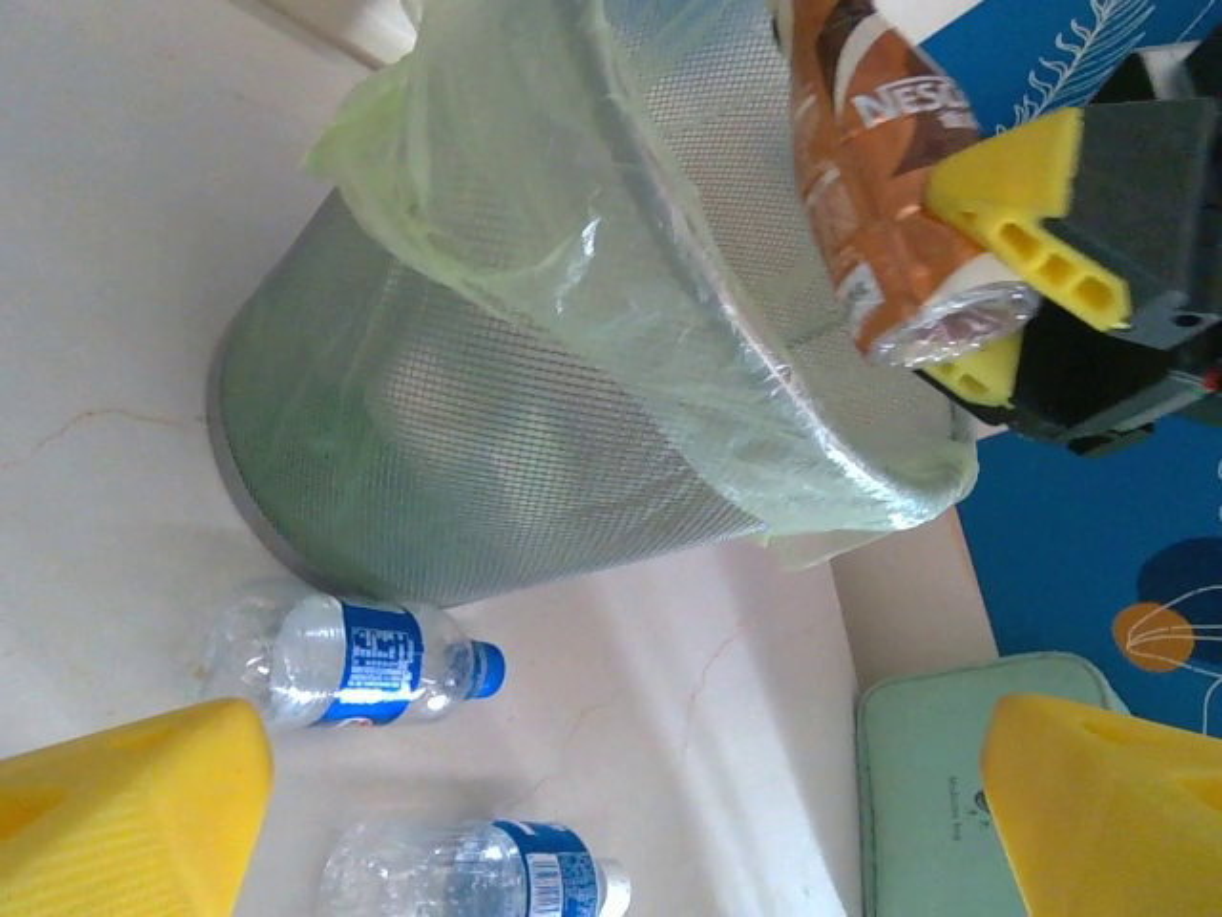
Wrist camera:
To centre the brown bottle at pixel <927, 297> in the photo, should the brown bottle at pixel <927, 297> be slid right or left, as seen from the camera?
left
If the camera were level and pointing due north, would the brown bottle at pixel <927, 297> be toward the west or east?
east
Does a rightward nudge carry the blue-labelled bottle at pixel <312, 658> away from the centre or toward the centre of the image?
toward the centre
